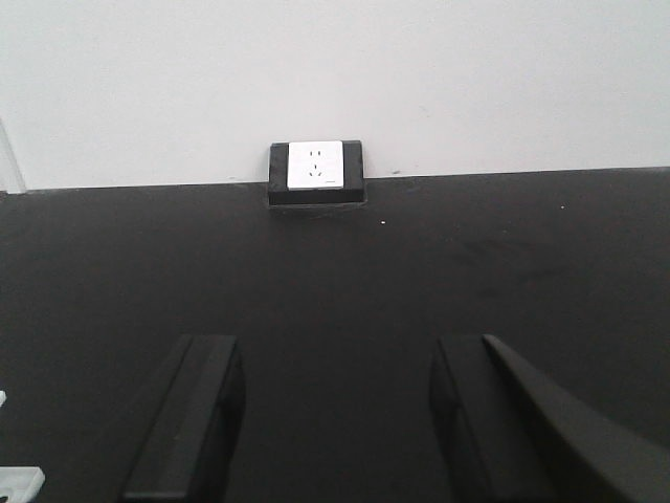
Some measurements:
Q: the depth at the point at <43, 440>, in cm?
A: I'd estimate 43.6 cm.
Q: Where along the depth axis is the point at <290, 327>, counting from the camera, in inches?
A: 21.5 in.
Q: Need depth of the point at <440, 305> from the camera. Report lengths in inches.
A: Approximately 22.2 in.
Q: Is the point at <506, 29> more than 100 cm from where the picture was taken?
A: Nope.
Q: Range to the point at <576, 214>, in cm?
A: 71.8 cm or so.
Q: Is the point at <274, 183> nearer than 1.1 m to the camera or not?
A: Yep.
